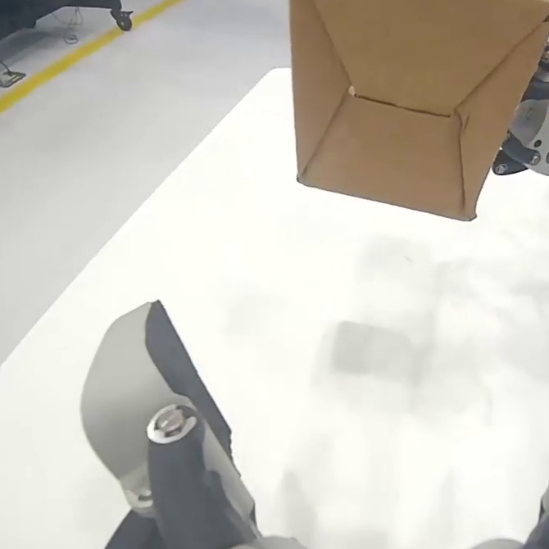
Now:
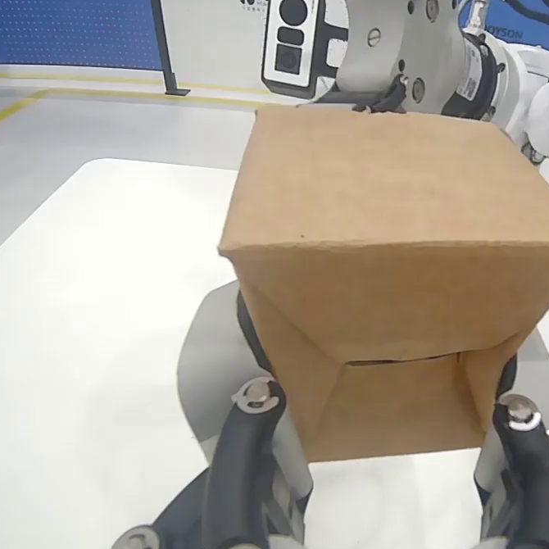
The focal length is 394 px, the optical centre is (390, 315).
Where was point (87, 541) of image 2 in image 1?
[257, 404]
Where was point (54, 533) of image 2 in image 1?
[234, 392]
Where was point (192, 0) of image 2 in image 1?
out of view
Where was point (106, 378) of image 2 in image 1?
[280, 279]
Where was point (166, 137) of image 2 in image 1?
hidden
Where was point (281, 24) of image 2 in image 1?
out of view
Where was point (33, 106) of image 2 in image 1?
out of view
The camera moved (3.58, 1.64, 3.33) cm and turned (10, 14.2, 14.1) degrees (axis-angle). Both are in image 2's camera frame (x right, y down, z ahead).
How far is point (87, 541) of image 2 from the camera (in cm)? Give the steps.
In image 1: (257, 404)
Lens distortion: too large to triangulate
Depth by eye ≈ 23.0 cm
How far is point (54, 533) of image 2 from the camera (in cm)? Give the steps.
In image 1: (234, 392)
Lens distortion: too large to triangulate
Depth by eye ≈ 22.9 cm
